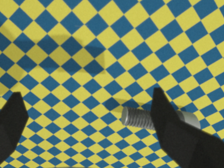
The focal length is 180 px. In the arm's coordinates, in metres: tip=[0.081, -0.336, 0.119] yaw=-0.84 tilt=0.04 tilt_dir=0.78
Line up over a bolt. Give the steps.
Bolt: at (145, 119)
Where the gripper would land: (90, 69)
Gap right in the picture ≈ 0.043 m
Gap up in the picture ≈ -0.039 m
Picture right, in the arm's axes = (cos(yaw), sin(yaw)) = (cos(-0.84), sin(-0.84)) = (0.667, -0.745)
Picture up, in the arm's axes = (-sin(yaw), cos(yaw)) = (0.745, 0.667)
Move = gap right × picture right + gap up × picture up = 0.043 × (0.667, -0.745) + (-0.039) × (0.745, 0.667) = (0.000, -0.058) m
Target = tip + move = (0.081, -0.336) + (0.000, -0.058) = (0.081, -0.394) m
Distance to move = √(0.000² + (-0.058)²) = 0.058 m
Lined up before moving (within 0.02 m)? 0.058 ≥ 0.02, so no
